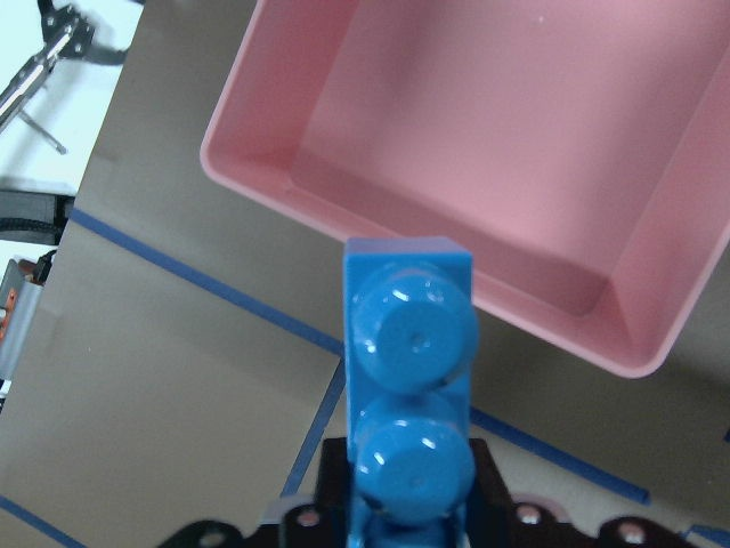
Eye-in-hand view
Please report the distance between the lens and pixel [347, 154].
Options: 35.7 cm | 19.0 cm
35.7 cm
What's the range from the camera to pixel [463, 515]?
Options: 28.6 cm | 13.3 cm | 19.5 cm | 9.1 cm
13.3 cm
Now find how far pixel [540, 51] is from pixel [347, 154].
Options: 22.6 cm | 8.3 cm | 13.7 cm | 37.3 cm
13.7 cm
